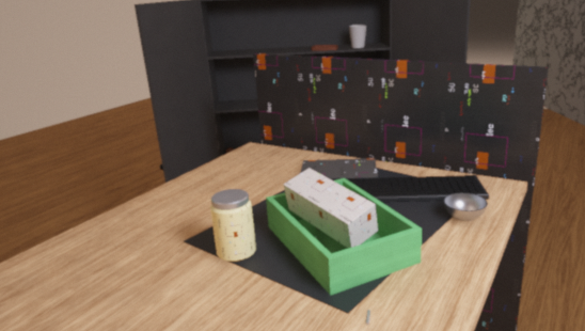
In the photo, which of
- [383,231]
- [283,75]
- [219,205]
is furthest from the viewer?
[283,75]

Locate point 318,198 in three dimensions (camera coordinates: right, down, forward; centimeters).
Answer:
(5.3, 6.5, 97.9)

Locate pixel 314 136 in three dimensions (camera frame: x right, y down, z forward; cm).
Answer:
(7.7, -10.0, 167.6)

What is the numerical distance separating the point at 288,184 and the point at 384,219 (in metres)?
0.215

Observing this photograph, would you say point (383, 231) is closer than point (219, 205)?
No

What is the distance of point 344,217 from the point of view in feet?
3.010

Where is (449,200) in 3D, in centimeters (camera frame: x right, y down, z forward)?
(37.0, 8.2, 111.9)

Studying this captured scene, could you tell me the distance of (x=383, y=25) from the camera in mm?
2386

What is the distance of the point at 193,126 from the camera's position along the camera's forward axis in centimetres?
220.7

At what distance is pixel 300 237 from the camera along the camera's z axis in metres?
0.945

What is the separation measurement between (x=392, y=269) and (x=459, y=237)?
20.5cm

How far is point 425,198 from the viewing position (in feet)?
3.879

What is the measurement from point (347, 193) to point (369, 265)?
6.24 inches

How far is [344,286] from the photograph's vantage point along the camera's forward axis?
0.871m

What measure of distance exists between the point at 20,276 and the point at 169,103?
1.112 meters

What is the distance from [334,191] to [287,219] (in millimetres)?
110

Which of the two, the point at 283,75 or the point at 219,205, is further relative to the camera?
the point at 283,75

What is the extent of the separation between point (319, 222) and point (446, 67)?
0.656m

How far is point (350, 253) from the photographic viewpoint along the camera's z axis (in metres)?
0.854

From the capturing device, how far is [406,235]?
2.940 ft

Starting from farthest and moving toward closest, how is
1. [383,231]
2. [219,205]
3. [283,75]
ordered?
[283,75]
[383,231]
[219,205]

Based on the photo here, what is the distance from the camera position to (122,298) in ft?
3.006
